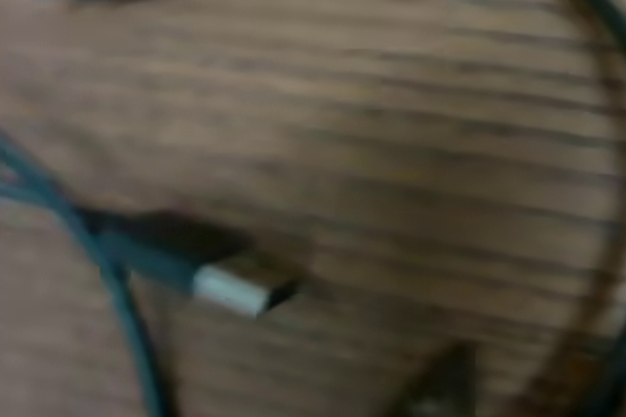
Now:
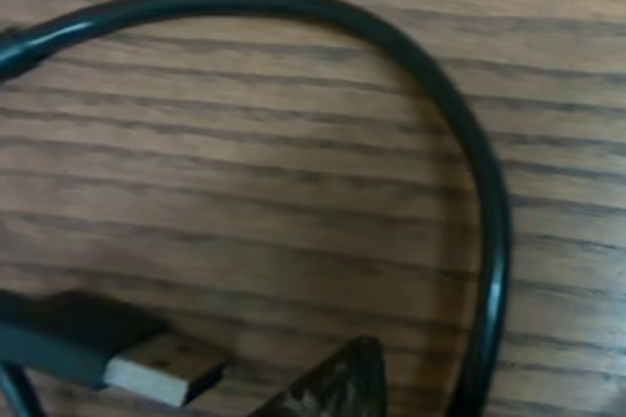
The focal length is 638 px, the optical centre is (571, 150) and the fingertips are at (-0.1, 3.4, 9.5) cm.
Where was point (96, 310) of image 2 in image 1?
[188, 227]
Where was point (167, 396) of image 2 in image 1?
[249, 304]
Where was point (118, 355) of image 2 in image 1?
[207, 265]
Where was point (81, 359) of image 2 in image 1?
[174, 266]
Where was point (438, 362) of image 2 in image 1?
[489, 288]
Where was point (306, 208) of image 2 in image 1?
[373, 142]
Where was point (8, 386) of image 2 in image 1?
[115, 290]
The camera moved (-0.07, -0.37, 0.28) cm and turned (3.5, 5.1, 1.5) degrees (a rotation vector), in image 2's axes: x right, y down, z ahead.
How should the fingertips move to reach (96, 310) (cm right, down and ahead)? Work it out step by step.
Match in image 1: (188, 227)
Lens distortion: small
Corrected for the turn = (188, 227) rotated by (-3.5, -5.1, -1.5) degrees = (105, 284)
Shift in y = 284 - 310 = -26 px
Pixels from centre = 284 - 150 = 134 px
Depth = (focal length * move down - pixels from centre * move ahead) / shift = (638 * (-0.37) - 134 * 0.28) / (-26) = (-236.06 - 37.52) / (-26) = -273.58 / (-26) = 10.5 cm
Right of the camera = (x - centre x) * depth / focal length = (96 - 571) * 10.5 / 638 = -7.8 cm
Down from the camera = (y - centre y) * depth / focal length = (310 - 150) * 10.5 / 638 = 2.6 cm
Offset = (right, down, depth) - fingertips = (-7.8, 2.6, 10.5) - (-0.1, 3.4, 9.5) = (-7.7, -0.8, 1.0) cm
Would closing now pinch that exact spot? no
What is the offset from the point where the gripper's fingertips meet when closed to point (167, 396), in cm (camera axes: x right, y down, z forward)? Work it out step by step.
Match in image 1: (249, 304)
Lens distortion: small
Corrected for the turn = (249, 304) rotated by (-3.5, -5.1, -1.5) degrees = (173, 365)
Shift in y = 365 - 396 = -31 px
Pixels from centre = 365 - 150 = 215 px
Depth = (focal length * move down - pixels from centre * move ahead) / shift = (638 * (-0.37) - 215 * 0.28) / (-31) = (-236.06 - 60.2) / (-31) = -296.26 / (-31) = 9.6 cm
Right of the camera = (x - centre x) * depth / focal length = (167 - 571) * 9.6 / 638 = -6.1 cm
Down from the camera = (y - centre y) * depth / focal length = (396 - 150) * 9.6 / 638 = 3.7 cm
Offset = (right, down, depth) - fingertips = (-6.1, 3.7, 9.6) - (-0.1, 3.4, 9.5) = (-6.0, 0.3, 0.1) cm
Would closing now pinch that exact spot? no
